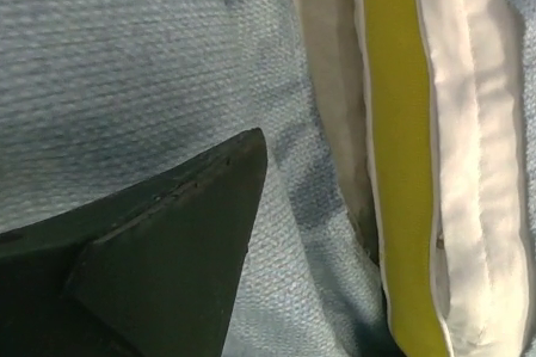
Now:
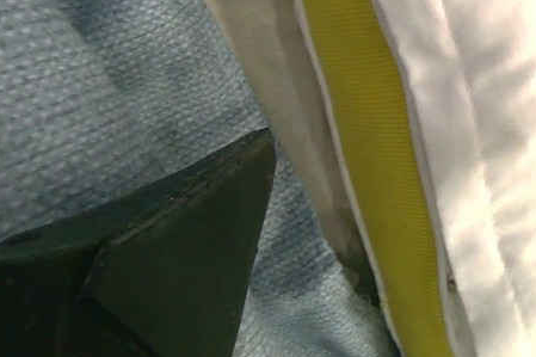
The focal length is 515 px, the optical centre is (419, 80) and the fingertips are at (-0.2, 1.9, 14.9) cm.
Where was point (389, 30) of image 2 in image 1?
[427, 40]
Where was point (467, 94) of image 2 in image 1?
[475, 95]
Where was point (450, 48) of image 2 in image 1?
[468, 60]
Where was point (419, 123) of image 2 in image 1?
[437, 115]
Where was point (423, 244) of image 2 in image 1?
[422, 211]
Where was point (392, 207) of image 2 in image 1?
[403, 176]
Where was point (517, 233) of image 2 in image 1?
[496, 209]
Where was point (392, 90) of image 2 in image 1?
[420, 86]
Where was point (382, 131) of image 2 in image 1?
[407, 116]
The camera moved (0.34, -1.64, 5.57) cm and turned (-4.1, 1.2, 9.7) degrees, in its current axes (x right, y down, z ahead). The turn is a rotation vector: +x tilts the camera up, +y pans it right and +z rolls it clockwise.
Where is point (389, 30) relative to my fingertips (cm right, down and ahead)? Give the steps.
In image 1: (427, 40)
Lens distortion: small
Without the rotation = (427, 40) rotated by (4.1, -1.2, -9.7) degrees = (406, 3)
Shift in y = 3 - 30 = -27 px
Pixels from centre = 3 - 80 = -77 px
Depth = (focal length × move down - pixels from centre × move ahead) / shift = (515 × (-1.64) - (-77) × 5.57) / (-27) = (-844.6 - (-428.89)) / (-27) = -415.71 / (-27) = 15.4 cm
Right of the camera = (x - centre x) × depth / focal length = (389 - 419) × 15.4 / 515 = -0.9 cm
Down from the camera = (y - centre y) × depth / focal length = (30 - 80) × 15.4 / 515 = -1.5 cm
Offset = (right, down, depth) - fingertips = (-0.9, -1.5, 15.4) - (-0.2, 1.9, 14.9) = (-0.7, -3.4, 0.5) cm
If I closed now, would that point be between the fingertips? no
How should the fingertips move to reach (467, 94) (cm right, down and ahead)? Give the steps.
In image 1: (475, 95)
Lens distortion: small
Without the rotation = (475, 95) rotated by (4.1, -1.2, -9.7) degrees = (463, 50)
Shift in y = 50 - 94 = -44 px
Pixels from centre = 50 - 80 = -30 px
Depth = (focal length × move down - pixels from centre × move ahead) / shift = (515 × (-1.64) - (-30) × 5.57) / (-44) = (-844.6 - (-167.1)) / (-44) = -677.5 / (-44) = 15.4 cm
Right of the camera = (x - centre x) × depth / focal length = (467 - 419) × 15.4 / 515 = 1.4 cm
Down from the camera = (y - centre y) × depth / focal length = (94 - 80) × 15.4 / 515 = 0.4 cm
Offset = (right, down, depth) - fingertips = (1.4, 0.4, 15.4) - (-0.2, 1.9, 14.9) = (1.6, -1.5, 0.5) cm
If I closed now, would that point be between the fingertips? maybe
